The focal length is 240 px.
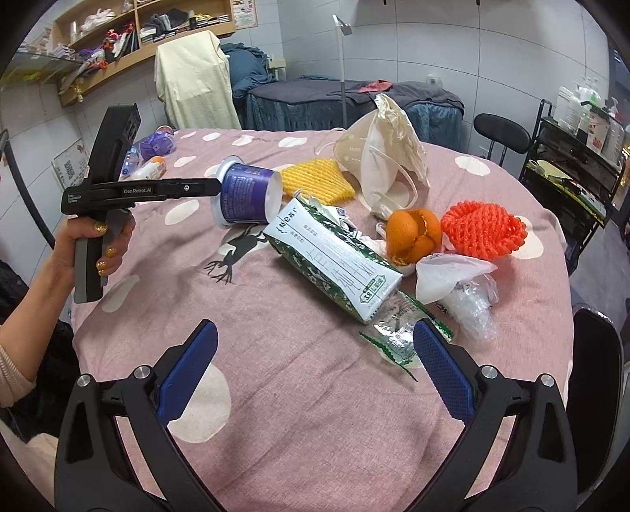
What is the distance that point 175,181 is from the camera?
188 millimetres

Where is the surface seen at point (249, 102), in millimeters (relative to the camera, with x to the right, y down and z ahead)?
(-557, -1267, 1680)

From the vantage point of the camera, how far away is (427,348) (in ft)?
0.310

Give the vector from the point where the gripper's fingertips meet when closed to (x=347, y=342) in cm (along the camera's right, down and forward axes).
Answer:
(2.4, 3.2, 5.0)

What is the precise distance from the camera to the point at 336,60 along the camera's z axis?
5.190ft

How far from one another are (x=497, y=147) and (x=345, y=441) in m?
1.278

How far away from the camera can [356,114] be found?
0.819 m

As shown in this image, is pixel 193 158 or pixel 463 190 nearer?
pixel 463 190

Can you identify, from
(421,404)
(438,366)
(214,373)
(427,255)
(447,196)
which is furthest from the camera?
(447,196)

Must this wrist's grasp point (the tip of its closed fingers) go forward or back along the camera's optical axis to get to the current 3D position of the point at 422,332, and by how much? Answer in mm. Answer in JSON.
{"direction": "back", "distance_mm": 30}

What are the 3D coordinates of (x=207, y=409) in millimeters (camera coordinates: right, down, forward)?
(-77, 109, 133)

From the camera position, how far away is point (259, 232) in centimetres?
26.4

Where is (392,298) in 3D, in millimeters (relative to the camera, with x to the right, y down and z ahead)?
(61, 35, 185)

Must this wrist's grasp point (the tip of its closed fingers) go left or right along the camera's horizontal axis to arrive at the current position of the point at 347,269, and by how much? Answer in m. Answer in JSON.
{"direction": "right", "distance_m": 0.022}

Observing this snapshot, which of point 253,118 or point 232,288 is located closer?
point 232,288

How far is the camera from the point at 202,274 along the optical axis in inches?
8.95

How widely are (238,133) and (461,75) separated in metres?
1.213

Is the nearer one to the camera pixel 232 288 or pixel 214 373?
pixel 214 373

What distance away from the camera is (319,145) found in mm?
469

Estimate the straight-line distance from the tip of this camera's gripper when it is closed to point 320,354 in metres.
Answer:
0.053

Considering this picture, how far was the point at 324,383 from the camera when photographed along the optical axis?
5.82 inches

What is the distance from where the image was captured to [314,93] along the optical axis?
110.8cm

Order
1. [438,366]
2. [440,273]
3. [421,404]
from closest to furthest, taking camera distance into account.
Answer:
[438,366] < [421,404] < [440,273]

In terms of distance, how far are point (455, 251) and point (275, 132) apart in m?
0.616

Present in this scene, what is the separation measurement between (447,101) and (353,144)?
98.4 cm

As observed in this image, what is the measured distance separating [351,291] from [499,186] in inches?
11.85

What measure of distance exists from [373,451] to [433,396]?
58 millimetres
